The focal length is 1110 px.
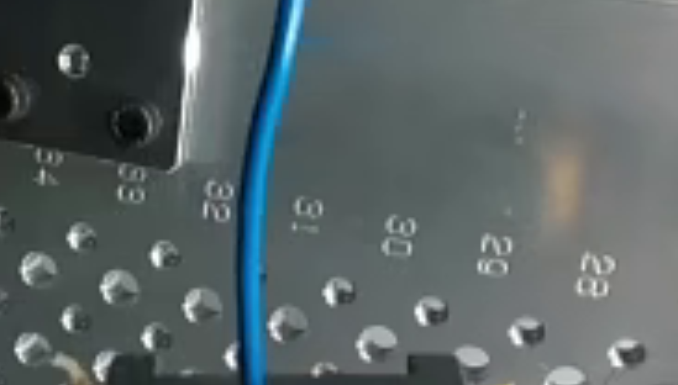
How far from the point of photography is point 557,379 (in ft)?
0.770

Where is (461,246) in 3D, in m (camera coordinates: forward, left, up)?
(0.232, -0.025, -0.011)

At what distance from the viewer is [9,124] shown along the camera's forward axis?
240 millimetres

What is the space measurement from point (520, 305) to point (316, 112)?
0.058 metres

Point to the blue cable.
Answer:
[261, 172]

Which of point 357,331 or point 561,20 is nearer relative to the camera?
point 561,20

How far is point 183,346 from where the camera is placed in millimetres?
249

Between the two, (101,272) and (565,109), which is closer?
(565,109)

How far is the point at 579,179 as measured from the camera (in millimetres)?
225

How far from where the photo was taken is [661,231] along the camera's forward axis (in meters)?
0.224

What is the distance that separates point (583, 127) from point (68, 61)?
106 mm

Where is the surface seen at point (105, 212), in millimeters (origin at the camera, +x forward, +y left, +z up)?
(246, 52, -4)

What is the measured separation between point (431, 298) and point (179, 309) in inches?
2.23

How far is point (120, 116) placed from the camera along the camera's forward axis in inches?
9.22

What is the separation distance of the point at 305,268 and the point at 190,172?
0.106 ft

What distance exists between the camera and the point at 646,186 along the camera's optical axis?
0.223 metres

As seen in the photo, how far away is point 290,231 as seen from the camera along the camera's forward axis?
0.239 meters
